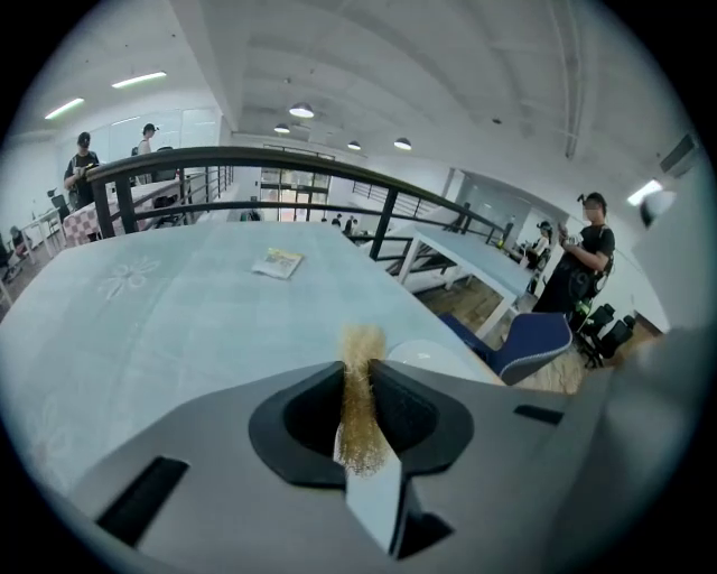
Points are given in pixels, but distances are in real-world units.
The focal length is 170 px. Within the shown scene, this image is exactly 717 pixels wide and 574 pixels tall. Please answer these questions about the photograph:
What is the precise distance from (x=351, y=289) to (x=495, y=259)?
1.35 meters

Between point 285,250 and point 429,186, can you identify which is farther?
point 429,186

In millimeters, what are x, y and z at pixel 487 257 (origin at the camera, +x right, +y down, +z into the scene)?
(993, -184, 1078)

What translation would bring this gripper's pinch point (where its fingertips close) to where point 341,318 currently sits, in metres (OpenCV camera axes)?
(-0.033, 0.008, 0.163)

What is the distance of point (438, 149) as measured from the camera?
13.466 feet

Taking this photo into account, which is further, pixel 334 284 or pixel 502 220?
pixel 502 220

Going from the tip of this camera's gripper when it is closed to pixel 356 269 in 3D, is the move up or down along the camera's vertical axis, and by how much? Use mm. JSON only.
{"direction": "up", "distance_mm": 84}

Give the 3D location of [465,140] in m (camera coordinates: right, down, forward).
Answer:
(3.064, -3.956, 3.399)

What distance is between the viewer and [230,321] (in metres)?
0.21

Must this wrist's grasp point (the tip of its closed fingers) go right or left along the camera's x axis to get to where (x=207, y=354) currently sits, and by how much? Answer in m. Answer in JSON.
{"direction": "left", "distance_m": 0.191}

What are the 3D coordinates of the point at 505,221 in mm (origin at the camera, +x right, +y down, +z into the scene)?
(4269, -1721, 3729)

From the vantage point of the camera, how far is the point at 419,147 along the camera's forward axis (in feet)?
14.81

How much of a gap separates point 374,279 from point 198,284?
36.5 cm

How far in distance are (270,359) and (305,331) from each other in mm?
64

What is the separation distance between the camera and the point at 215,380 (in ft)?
0.46

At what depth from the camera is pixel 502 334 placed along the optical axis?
1554 mm

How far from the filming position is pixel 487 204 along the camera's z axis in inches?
159.11

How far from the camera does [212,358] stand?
158mm

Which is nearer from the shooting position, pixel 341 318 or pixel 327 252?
pixel 341 318

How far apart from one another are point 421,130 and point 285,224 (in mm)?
6424

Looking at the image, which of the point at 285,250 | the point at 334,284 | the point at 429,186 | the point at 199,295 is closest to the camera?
the point at 199,295

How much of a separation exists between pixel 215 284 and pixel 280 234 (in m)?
0.28

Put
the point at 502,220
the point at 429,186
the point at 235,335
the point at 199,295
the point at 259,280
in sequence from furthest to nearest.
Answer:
1. the point at 429,186
2. the point at 502,220
3. the point at 259,280
4. the point at 199,295
5. the point at 235,335

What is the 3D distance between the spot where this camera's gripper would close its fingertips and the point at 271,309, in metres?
0.20

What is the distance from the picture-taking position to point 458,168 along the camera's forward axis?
391.6 cm

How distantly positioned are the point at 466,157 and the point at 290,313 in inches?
229.77

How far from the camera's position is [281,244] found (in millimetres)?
433
